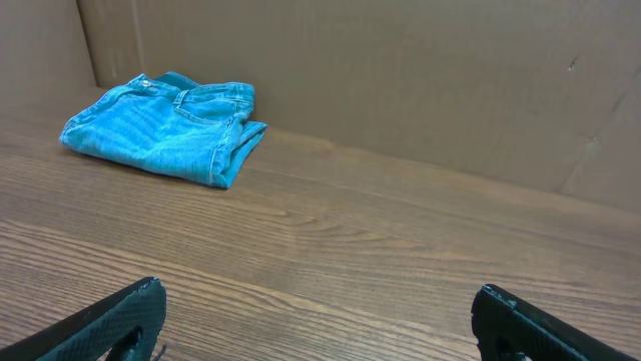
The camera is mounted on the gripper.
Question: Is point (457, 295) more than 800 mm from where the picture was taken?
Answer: no

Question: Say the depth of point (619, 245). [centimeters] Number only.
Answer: 48.0

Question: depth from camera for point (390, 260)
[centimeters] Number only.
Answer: 36.6

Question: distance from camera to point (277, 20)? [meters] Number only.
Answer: 0.536

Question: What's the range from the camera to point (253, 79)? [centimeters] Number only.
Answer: 59.5

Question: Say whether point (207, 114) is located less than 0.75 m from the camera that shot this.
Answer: yes

